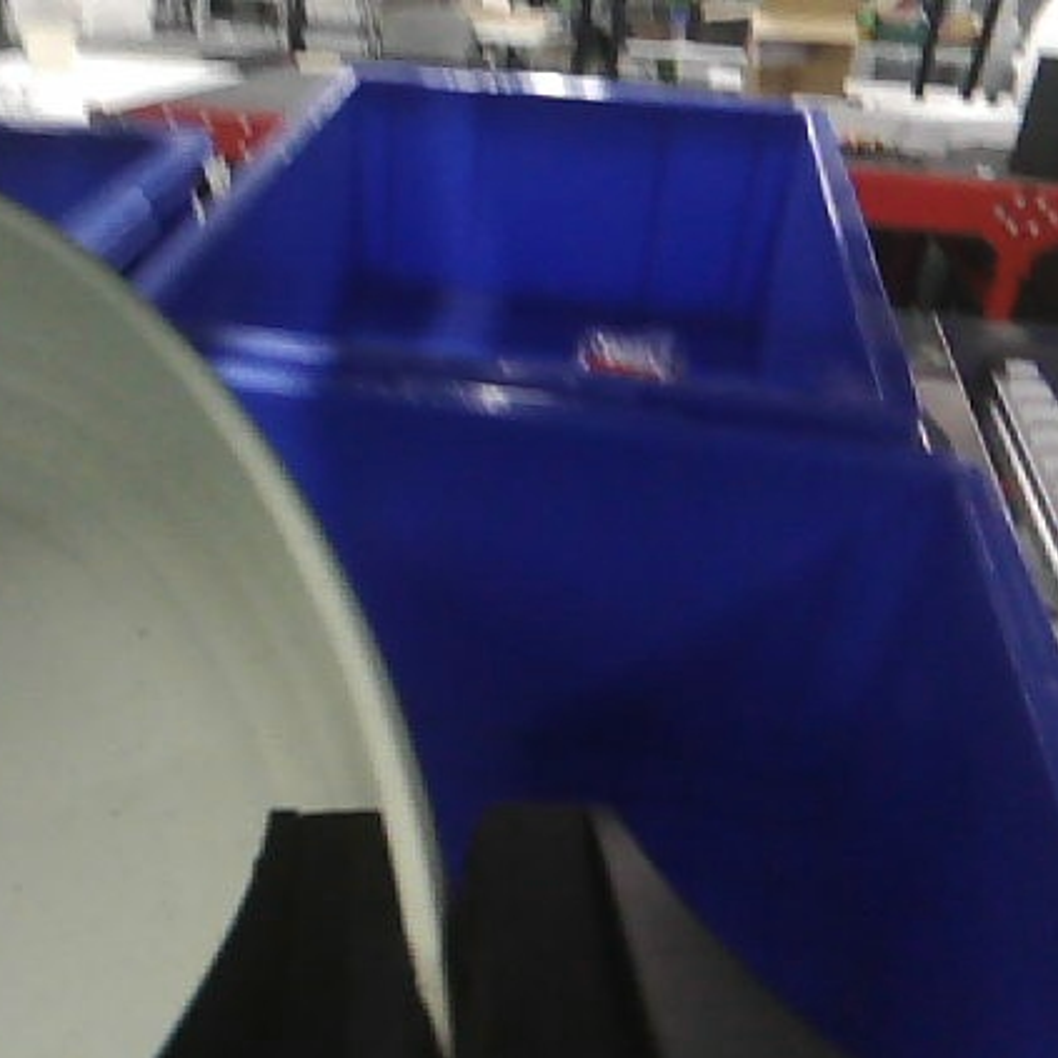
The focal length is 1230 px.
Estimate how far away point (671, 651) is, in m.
0.559
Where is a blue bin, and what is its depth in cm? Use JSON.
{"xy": [451, 223], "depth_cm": 97.8}
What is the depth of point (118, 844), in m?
0.165
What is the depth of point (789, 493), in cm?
51.4
